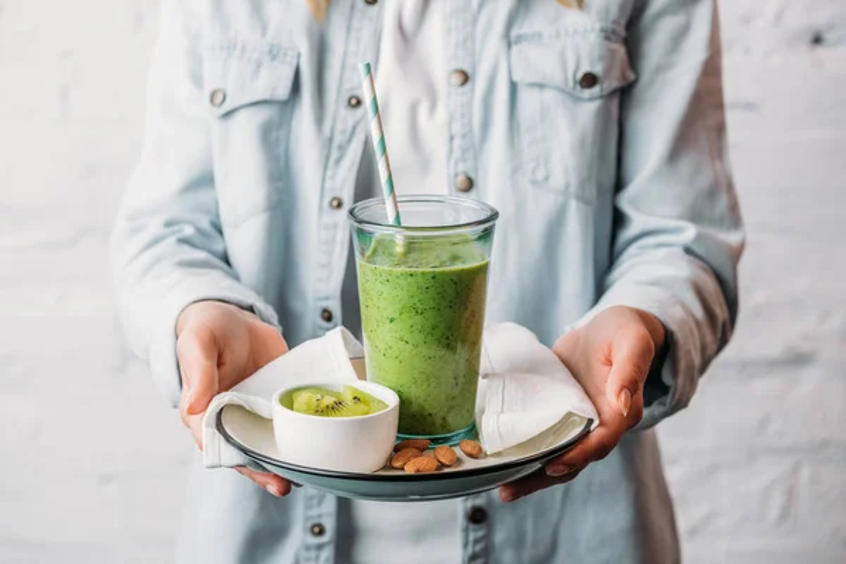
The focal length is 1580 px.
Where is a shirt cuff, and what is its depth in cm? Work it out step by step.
Location: (175, 308)
Endpoints: (150, 368), (234, 279)
Size in the image = √((234 − 150)² + (368 − 279)²) = 122 px
Real size ≈ 8.2 cm
Distance = focal length × real size / size in the image = 1580 × 8.2 / 122 = 106.2 cm
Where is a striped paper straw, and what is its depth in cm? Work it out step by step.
Location: (379, 143)
Endpoints: (364, 62), (395, 224)
Size in the image = √((395 − 364)² + (224 − 62)²) = 165 px
Real size ≈ 10.0 cm
Distance = focal length × real size / size in the image = 1580 × 10.0 / 165 = 95.8 cm
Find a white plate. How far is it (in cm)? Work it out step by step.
Location: (395, 480)
Endpoints: (220, 432), (581, 437)
Size in the image = √((581 − 220)² + (437 − 432)²) = 361 px
Real size ≈ 20.2 cm
Distance = focal length × real size / size in the image = 1580 × 20.2 / 361 = 88.4 cm
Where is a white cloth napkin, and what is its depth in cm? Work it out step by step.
Location: (499, 396)
Endpoints: (209, 405), (578, 385)
Size in the image = √((578 − 209)² + (405 − 385)²) = 370 px
Real size ≈ 23.0 cm
Distance = focal length × real size / size in the image = 1580 × 23.0 / 370 = 98.2 cm
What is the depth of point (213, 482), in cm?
115.5
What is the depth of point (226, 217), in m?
1.157
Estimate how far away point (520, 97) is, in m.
1.143
